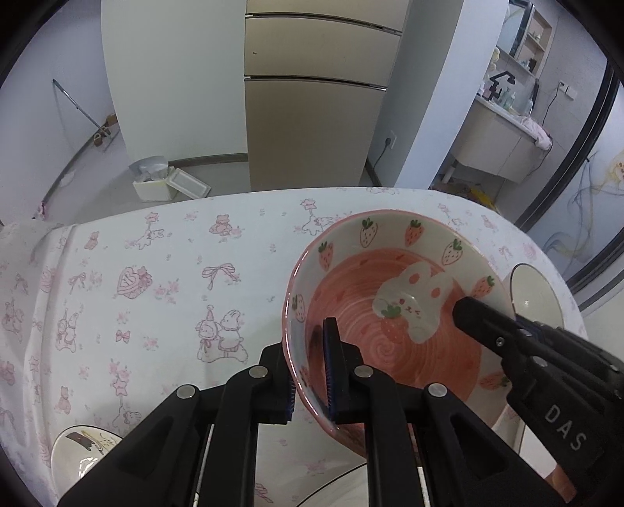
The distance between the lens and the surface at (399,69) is 0.927m.
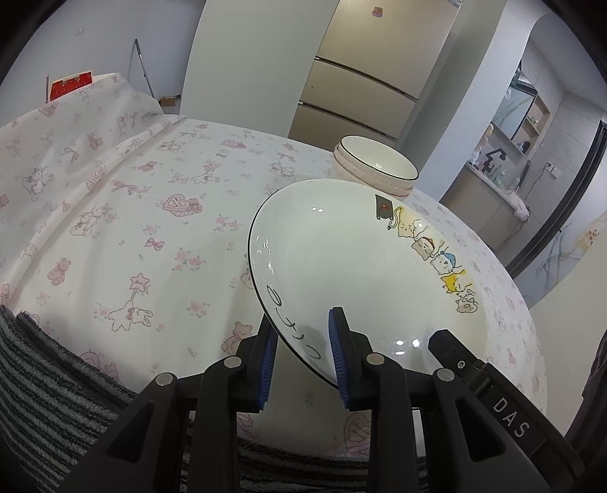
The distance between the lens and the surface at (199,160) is 0.303m.
